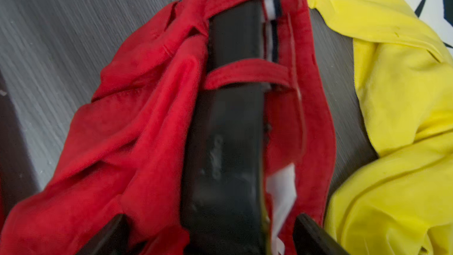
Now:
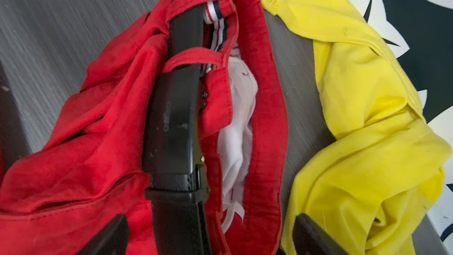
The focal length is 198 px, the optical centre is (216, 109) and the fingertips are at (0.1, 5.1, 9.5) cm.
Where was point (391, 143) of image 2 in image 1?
[451, 166]
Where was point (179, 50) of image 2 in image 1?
[226, 59]
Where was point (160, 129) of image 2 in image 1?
[207, 174]
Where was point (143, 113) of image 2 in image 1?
[181, 149]
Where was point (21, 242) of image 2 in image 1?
out of view
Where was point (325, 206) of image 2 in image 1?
[367, 233]
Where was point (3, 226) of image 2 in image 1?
out of view
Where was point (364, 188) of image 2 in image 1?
[412, 214]
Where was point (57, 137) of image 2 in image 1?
[69, 169]
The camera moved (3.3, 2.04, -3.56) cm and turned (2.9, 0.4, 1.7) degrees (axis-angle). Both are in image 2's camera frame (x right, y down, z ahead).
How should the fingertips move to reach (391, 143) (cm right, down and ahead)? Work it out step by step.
Match in image 1: (451, 166)
Lens distortion: small
Corrected for the turn = (451, 166) rotated by (-2.9, -0.4, -1.7) degrees = (453, 169)
Disparity in x = 453 - 391 = 62 px
Pixels from centre = 453 - 216 = 237 px
Depth = (focal length * move right - pixels from centre * move ahead) / disparity = (198 * 3.3 - 237 * (-3.56)) / 62 = (653.4 - (-843.72)) / 62 = 1497.12 / 62 = 24.1 cm
Right of the camera: about 21.4 cm
Down from the camera: about 3.9 cm
From the fingertips = (right, down, depth) - fingertips = (21.4, 3.9, 24.1) - (0.1, 5.1, 9.5) = (21.3, -1.2, 14.6) cm
Between the fingers? no
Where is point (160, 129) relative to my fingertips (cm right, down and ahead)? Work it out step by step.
Match in image 1: (207, 174)
Lens distortion: small
Corrected for the turn = (207, 174) rotated by (-2.9, -0.4, -1.7) degrees = (208, 186)
Disparity in y = 186 - 129 = 57 px
Pixels from centre = 186 - 109 = 77 px
Depth = (focal length * move down - pixels from centre * move ahead) / disparity = (198 * 2.04 - 77 * (-3.56)) / 57 = (403.92 - (-274.12)) / 57 = 678.04 / 57 = 11.9 cm
Right of the camera = (x - centre x) * depth / focal length = (160 - 216) * 11.9 / 198 = -3.4 cm
Down from the camera = (y - centre y) * depth / focal length = (129 - 109) * 11.9 / 198 = 1.2 cm
From the fingertips = (right, down, depth) - fingertips = (-3.4, 1.2, 11.9) - (0.1, 5.1, 9.5) = (-3.5, -3.9, 2.4) cm
Between the fingers? no
